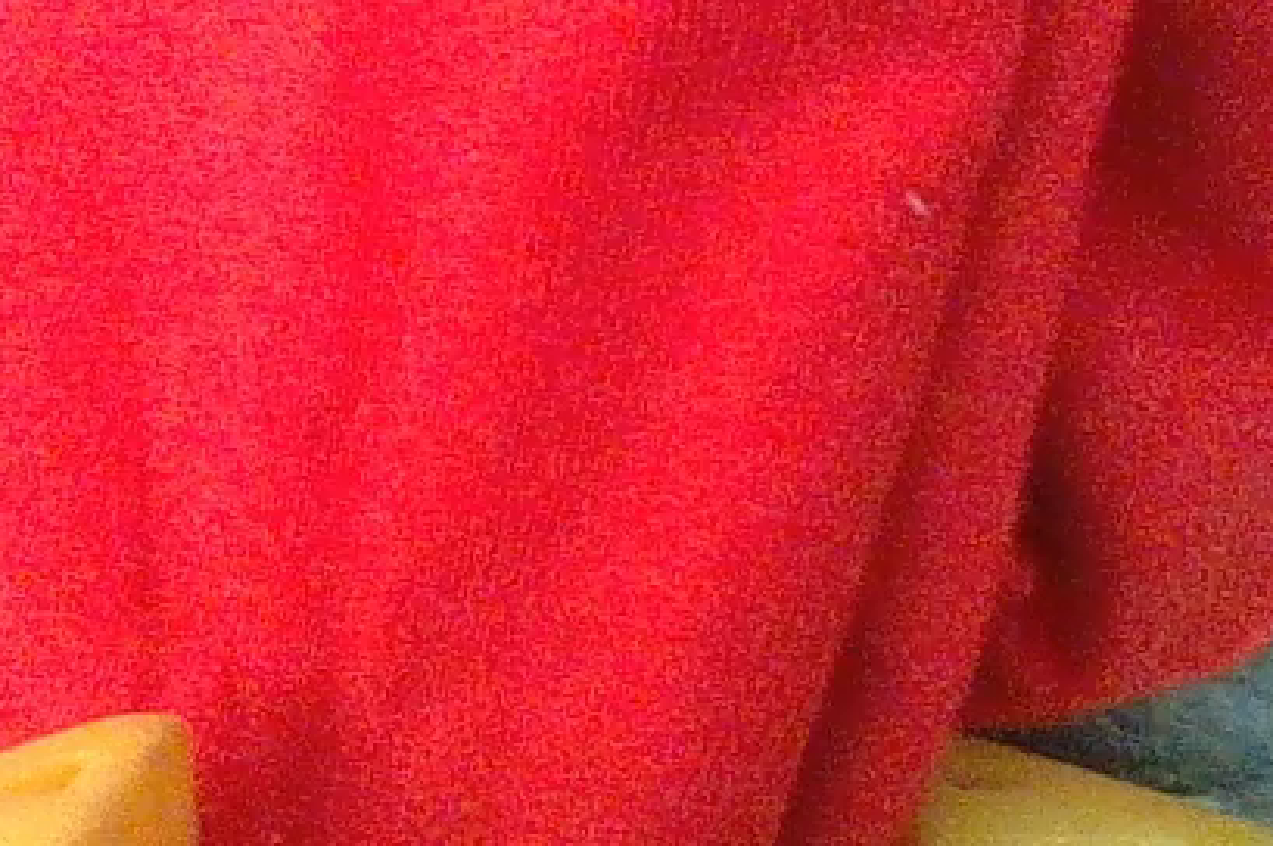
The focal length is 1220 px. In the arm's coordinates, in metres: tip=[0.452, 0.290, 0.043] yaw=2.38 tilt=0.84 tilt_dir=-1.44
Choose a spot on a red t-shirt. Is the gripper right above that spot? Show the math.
Red t-shirt: at (487, 138)
Spot straight below the gripper: (503, 770)
Offset right in the image ≈ 0.005 m
Offset up in the image ≈ 0.048 m
Image right, in the arm's axes = (cos(yaw), sin(yaw)) = (cos(2.38), sin(2.38)) = (-0.724, 0.690)
Image up, in the arm's axes = (-sin(yaw), cos(yaw)) = (-0.690, -0.724)
Move = offset right × image right + offset up × image up = 0.005 × (-0.724, 0.690) + 0.048 × (-0.690, -0.724) = (-0.037, -0.031) m
New position = tip + move = (0.452, 0.290) + (-0.037, -0.031) = (0.415, 0.259) m
Distance to move = √((-0.037)² + (-0.031)²) = 0.048 m
Lined up (within 0.02 m)? 0.048 ≥ 0.02, so no
